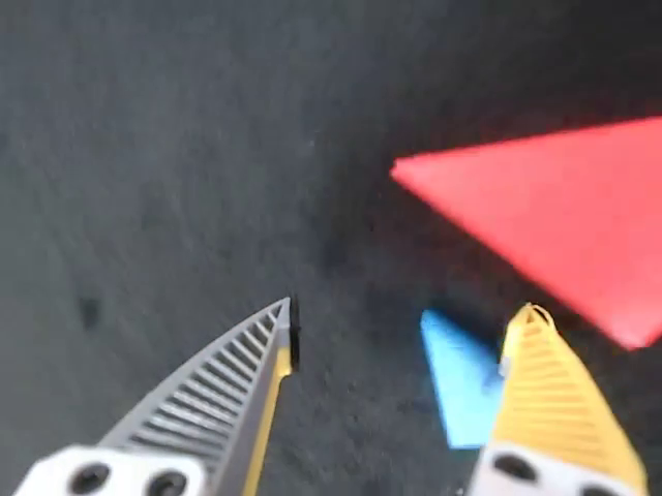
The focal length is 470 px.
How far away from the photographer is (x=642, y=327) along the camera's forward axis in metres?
0.11

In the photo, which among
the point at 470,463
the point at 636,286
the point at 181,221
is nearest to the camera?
the point at 636,286

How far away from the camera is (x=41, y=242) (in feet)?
0.60

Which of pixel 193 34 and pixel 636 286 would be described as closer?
pixel 636 286

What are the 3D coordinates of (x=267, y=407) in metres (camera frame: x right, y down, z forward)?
(-0.011, 0.036, 0.102)

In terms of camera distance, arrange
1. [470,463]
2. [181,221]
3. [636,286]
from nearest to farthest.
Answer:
[636,286] < [470,463] < [181,221]

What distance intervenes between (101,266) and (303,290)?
8.1cm

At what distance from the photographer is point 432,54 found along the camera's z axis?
0.11 metres

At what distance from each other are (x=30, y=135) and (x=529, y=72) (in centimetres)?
16.8

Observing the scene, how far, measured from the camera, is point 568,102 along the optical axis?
0.11 meters

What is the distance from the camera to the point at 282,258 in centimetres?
14.2

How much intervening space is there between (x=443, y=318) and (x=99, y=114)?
0.422ft

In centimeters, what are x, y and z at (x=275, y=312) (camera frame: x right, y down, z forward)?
(-1.1, 1.8, 11.8)

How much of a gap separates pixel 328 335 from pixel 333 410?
2.4 cm

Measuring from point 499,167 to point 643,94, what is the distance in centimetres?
3.2

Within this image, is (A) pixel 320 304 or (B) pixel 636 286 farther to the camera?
(A) pixel 320 304

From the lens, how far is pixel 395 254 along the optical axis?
0.13 m

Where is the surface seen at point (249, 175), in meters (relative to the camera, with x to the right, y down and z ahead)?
(-0.021, -0.020, 0.141)

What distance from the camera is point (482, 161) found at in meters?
0.12

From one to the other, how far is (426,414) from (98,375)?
0.418 feet

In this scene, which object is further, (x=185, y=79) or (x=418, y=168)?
(x=185, y=79)

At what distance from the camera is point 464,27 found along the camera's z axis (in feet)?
0.36

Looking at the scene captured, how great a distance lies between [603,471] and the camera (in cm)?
7.3
